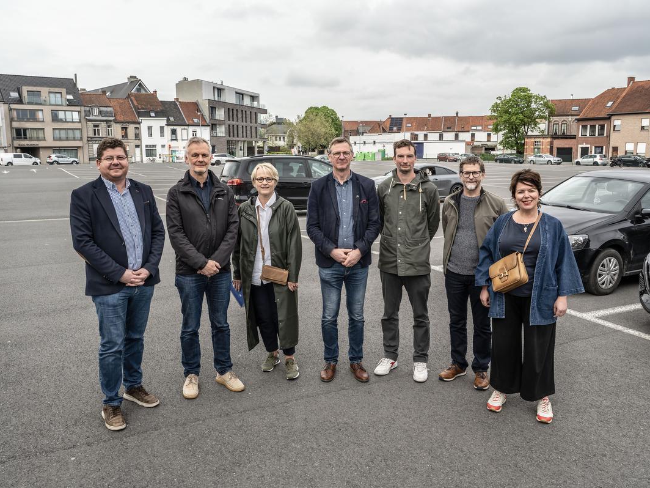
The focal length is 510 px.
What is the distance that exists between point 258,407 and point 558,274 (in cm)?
248

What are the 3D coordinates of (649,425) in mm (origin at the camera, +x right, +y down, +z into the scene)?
(2337, 1306, 3696)

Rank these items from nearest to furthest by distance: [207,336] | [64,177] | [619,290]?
[207,336]
[619,290]
[64,177]

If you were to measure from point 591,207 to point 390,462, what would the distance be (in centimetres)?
611

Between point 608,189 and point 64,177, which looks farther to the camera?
point 64,177

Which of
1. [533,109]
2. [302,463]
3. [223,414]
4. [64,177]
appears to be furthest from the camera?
[533,109]

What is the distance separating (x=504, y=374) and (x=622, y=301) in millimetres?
3924

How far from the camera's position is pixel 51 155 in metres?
69.3

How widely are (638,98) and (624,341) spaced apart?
7573cm

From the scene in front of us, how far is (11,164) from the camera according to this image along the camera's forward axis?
206ft

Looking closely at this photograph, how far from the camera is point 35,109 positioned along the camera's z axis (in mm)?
73113

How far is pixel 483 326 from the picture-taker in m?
4.36

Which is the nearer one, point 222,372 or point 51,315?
point 222,372

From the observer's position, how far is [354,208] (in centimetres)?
435

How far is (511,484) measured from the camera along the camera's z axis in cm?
303

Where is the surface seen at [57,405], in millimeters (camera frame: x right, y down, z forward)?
(-2079, 1252, 3900)

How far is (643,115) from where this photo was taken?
217 feet

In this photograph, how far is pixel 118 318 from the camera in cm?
366

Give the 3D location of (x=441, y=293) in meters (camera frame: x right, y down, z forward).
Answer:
(1.67, 0.70, 7.28)

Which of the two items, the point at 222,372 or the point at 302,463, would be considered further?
the point at 222,372

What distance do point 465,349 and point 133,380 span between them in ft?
9.19

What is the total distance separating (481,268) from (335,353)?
1.47 meters

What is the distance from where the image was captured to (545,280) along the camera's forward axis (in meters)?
3.71
